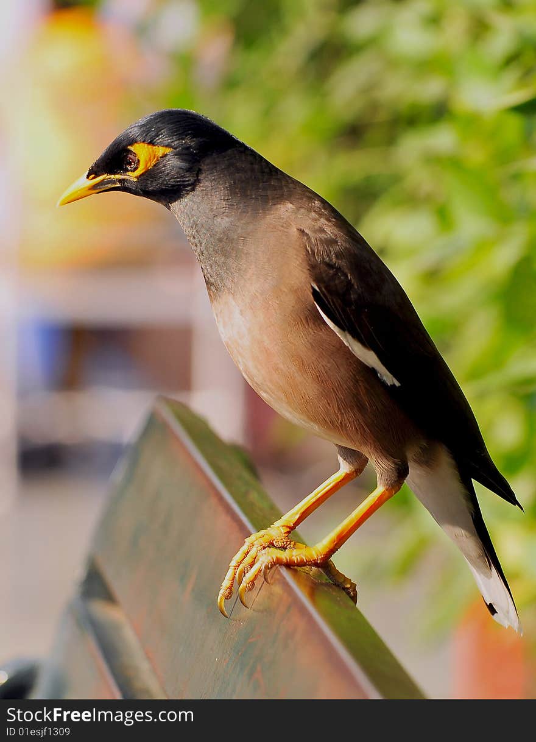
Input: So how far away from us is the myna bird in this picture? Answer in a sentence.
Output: Its depth is about 20.9 in.
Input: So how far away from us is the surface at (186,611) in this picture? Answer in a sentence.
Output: Its depth is about 20.1 in.
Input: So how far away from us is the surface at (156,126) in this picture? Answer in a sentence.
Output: Its depth is about 21.2 in.
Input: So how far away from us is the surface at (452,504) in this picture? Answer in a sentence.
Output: Its depth is about 23.2 in.
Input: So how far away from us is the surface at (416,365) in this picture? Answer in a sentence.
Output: Its depth is about 21.8 in.
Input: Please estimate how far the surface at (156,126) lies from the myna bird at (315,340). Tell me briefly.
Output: 3.7 in or so.
